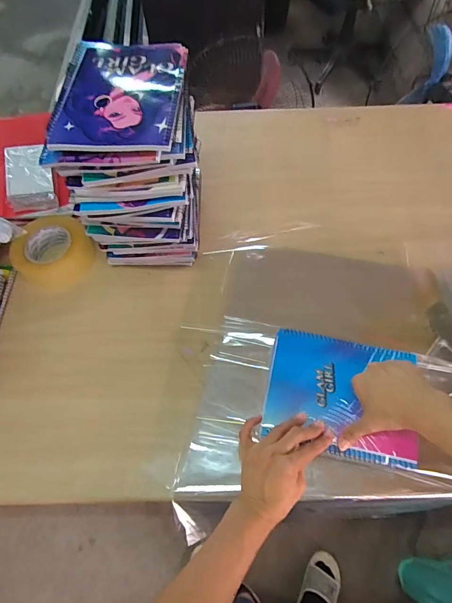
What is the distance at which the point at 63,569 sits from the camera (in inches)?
50.37

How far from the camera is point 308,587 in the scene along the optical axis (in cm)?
118.7

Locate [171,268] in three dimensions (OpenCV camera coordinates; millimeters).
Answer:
(-101, -62, 696)

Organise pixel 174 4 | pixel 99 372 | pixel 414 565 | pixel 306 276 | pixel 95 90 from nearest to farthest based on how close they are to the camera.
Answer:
1. pixel 95 90
2. pixel 99 372
3. pixel 306 276
4. pixel 414 565
5. pixel 174 4

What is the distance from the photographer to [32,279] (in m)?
0.66

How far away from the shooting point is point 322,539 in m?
1.23

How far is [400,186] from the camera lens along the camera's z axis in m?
0.78

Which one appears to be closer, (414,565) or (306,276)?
(306,276)

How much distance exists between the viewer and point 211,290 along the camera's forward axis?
0.67 metres

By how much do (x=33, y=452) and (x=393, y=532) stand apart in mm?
1246

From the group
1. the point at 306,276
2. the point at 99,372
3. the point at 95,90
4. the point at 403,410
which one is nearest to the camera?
the point at 403,410

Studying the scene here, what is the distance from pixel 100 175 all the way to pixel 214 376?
1.097ft

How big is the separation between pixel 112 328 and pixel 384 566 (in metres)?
1.25

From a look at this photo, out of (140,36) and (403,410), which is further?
(140,36)

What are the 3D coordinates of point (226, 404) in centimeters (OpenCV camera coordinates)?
(0.0, 15.8, 57.5)

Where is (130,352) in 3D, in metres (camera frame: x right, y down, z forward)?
(-0.158, 0.085, 0.617)

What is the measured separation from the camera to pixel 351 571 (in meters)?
1.22

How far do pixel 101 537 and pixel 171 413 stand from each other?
1080 millimetres

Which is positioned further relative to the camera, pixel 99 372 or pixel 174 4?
pixel 174 4

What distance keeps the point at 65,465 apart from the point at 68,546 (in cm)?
102.2

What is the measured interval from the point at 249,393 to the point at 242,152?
557 mm

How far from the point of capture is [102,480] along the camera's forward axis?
0.53 metres

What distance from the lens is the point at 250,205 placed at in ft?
2.55
